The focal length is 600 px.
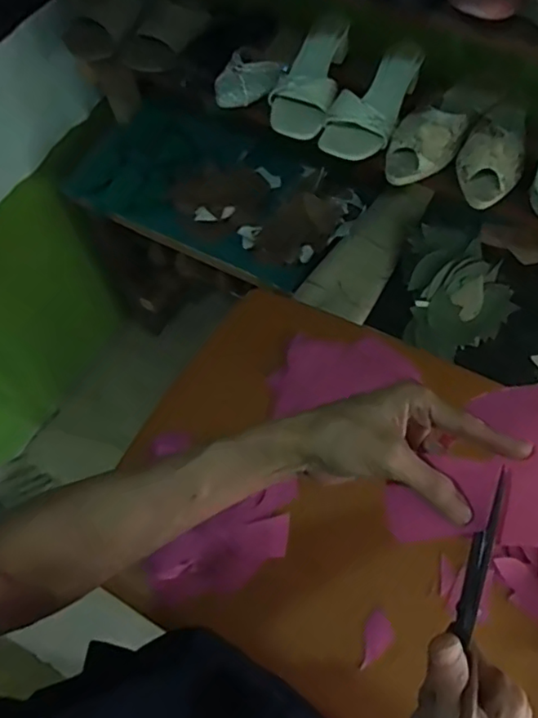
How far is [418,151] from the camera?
0.770 metres

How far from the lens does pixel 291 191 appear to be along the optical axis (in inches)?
43.25

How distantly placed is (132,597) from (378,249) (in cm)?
62.5

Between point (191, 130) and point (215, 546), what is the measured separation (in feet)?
2.611

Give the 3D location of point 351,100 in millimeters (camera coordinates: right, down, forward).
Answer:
(117, -365, 816)

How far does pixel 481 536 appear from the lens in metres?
0.393

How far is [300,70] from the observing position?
34.17 inches

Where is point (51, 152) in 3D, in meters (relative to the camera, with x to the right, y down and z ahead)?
(-0.403, -0.389, 1.144)

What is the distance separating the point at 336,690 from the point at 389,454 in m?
0.426

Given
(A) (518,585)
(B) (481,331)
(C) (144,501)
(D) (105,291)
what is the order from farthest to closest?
(D) (105,291) > (B) (481,331) > (A) (518,585) > (C) (144,501)

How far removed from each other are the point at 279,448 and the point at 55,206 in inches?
37.38

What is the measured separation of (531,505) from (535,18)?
0.488 m

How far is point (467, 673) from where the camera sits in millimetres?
338

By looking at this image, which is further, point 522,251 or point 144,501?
point 522,251

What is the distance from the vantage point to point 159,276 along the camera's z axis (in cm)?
150.2

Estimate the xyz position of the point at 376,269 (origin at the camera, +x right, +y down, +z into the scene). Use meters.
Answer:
(0.182, -0.151, 0.977)

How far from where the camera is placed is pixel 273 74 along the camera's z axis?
2.870ft

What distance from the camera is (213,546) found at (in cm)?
74.3

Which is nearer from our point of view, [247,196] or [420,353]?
[420,353]

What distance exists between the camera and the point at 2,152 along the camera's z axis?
98.2 cm

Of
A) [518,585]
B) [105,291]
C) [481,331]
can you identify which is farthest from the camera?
[105,291]

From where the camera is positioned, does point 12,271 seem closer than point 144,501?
No

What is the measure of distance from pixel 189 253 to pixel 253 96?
0.303m
